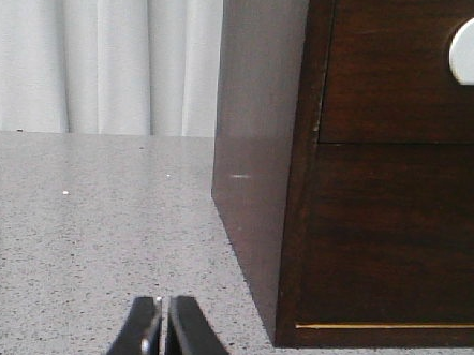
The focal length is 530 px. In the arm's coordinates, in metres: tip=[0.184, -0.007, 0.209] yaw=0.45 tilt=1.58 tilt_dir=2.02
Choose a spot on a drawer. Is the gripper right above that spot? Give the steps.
Drawer: at (393, 92)
Where the gripper would land: below the picture
Error right in the picture ≈ 0.110 m
Error up in the picture ≈ 0.154 m
Picture right, in the arm's axes = (cos(yaw), sin(yaw)) = (cos(0.45), sin(0.45)) = (0.900, 0.435)
Picture up, in the arm's axes = (-sin(yaw), cos(yaw)) = (-0.435, 0.900)
Move = error right × picture right + error up × picture up = 0.110 × (0.900, 0.435) + 0.154 × (-0.435, 0.900) = (0.032, 0.186) m
Target = tip + move = (0.184, -0.007) + (0.032, 0.186) = (0.216, 0.179) m
Length of the move = √(0.032² + 0.186²) = 0.189 m
Lined up (within 0.02 m)? 0.189 ≥ 0.02, so no
